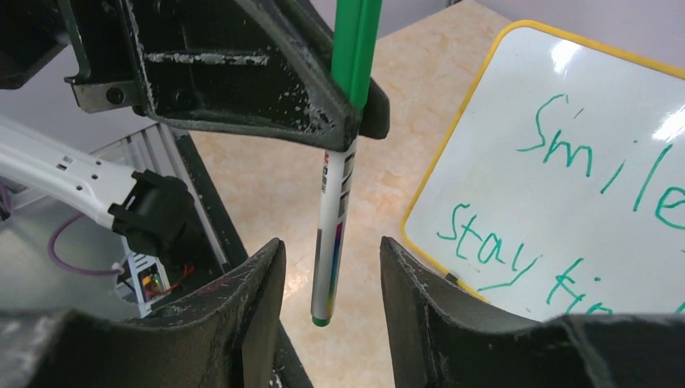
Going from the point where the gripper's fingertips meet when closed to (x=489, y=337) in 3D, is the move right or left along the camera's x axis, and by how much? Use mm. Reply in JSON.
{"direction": "right", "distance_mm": 22}

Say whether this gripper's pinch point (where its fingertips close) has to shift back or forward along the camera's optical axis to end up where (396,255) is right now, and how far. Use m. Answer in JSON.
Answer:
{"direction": "back", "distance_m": 0.034}

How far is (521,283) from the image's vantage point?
0.372 metres

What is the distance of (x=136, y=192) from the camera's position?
0.396 metres

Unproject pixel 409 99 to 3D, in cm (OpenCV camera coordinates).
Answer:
(12.4, -17.8, 64.5)

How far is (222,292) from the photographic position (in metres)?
0.085

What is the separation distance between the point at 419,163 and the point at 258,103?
471mm

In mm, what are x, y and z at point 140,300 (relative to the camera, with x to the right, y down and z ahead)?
(-280, 144, 480)

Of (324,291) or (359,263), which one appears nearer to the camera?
(324,291)

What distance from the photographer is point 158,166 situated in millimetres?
622

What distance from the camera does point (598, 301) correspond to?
32.9 cm

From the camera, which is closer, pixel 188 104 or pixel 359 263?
pixel 188 104

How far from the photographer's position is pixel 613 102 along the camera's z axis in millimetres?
297

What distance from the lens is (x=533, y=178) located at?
1.140 ft

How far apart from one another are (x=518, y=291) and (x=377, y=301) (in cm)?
16.4

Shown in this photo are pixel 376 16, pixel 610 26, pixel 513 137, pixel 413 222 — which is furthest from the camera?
pixel 610 26

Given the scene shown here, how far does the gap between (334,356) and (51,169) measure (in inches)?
14.57

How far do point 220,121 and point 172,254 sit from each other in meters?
0.389

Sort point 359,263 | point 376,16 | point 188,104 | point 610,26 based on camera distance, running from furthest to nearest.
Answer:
1. point 610,26
2. point 359,263
3. point 188,104
4. point 376,16

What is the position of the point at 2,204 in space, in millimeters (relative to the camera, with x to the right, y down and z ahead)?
(-585, 15, 594)

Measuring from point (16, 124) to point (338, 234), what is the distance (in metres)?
0.416

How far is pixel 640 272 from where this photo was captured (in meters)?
0.306

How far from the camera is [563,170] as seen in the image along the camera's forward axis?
1.083 ft

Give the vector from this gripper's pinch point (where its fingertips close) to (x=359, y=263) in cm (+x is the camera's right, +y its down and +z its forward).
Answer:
(2.6, 7.1, 32.9)

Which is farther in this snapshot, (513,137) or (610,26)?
(610,26)

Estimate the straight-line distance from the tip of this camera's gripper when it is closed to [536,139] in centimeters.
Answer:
28.3

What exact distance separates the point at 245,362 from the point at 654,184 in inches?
14.07
